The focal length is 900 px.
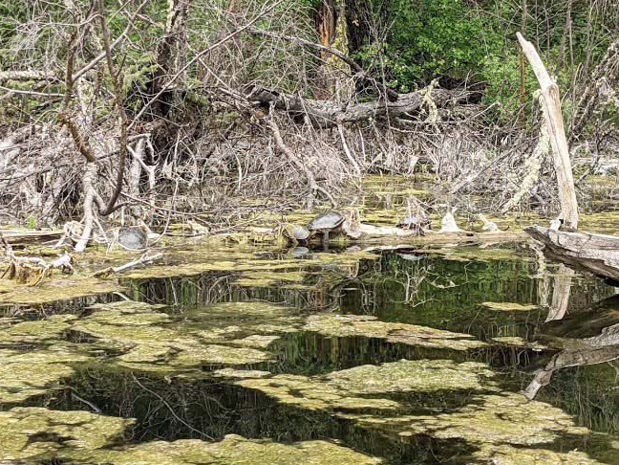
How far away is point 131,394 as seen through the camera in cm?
307

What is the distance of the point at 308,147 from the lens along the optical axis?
28.9ft

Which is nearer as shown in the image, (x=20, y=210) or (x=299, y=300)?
(x=299, y=300)

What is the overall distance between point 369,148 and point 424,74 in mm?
2795

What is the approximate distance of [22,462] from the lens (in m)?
2.48

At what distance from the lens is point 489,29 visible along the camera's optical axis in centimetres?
1499

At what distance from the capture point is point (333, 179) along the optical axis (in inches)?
339

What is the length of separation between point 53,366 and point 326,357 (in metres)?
1.07

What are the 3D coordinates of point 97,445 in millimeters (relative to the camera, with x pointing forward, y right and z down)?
(2623, -620, 622)

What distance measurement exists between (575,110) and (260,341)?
4849 mm

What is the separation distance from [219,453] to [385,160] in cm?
1013

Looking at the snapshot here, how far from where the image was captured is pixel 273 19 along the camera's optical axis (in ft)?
26.9

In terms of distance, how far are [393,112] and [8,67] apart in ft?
17.9

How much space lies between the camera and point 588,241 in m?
4.67

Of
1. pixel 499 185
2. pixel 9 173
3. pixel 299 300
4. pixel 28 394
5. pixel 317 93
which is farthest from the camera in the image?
pixel 317 93

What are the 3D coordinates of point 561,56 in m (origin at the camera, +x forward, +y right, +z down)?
(10.64, 2.98, -2.08)

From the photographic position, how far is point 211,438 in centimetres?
270

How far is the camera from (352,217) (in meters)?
6.85

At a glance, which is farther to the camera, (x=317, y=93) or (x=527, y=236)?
(x=317, y=93)

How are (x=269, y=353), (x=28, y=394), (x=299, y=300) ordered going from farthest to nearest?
(x=299, y=300)
(x=269, y=353)
(x=28, y=394)

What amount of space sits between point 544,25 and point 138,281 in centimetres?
1309

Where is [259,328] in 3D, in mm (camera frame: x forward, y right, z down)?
(4055, -227, 434)

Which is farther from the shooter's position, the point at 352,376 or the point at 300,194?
the point at 300,194
